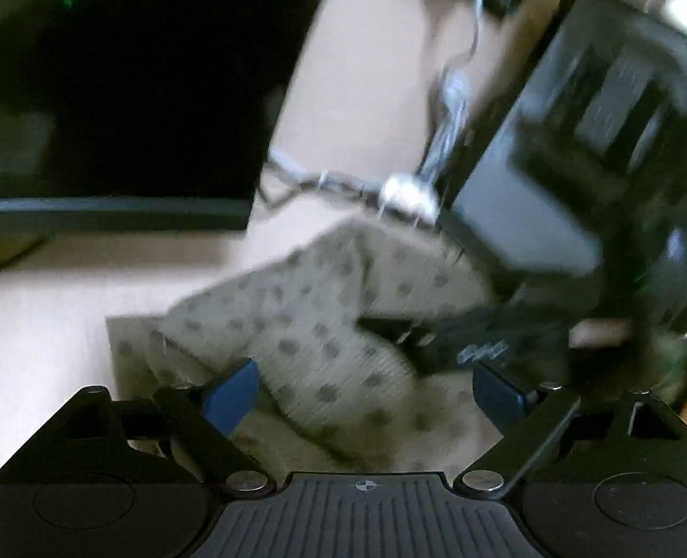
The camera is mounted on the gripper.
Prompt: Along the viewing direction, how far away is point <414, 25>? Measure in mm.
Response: 412 mm

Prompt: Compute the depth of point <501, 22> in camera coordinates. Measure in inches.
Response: 17.9 in

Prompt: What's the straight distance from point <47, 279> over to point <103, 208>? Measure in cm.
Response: 11.4 cm

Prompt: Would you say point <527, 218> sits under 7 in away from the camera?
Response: no

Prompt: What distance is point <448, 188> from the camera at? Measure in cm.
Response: 54.1 cm

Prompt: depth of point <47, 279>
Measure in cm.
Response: 22.4 cm

